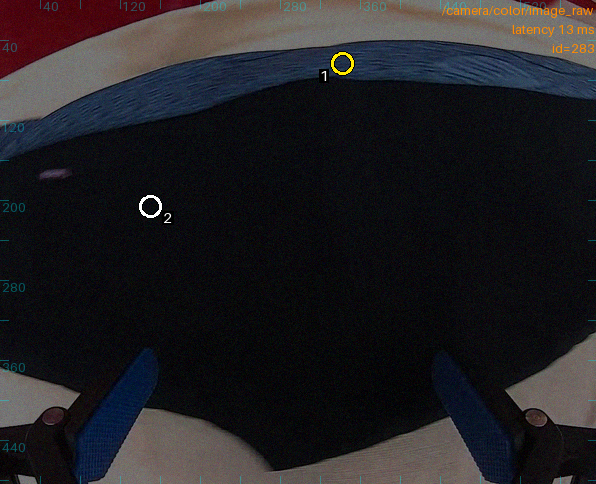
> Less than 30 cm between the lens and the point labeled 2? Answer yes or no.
Yes
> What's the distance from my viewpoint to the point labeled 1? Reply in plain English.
From the viewpoint of this photo, the point labeled 1 is 16.0 cm away.
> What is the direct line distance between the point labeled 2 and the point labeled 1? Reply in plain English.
The Euclidean distance from the point labeled 2 to the point labeled 1 measures 12.8 cm.
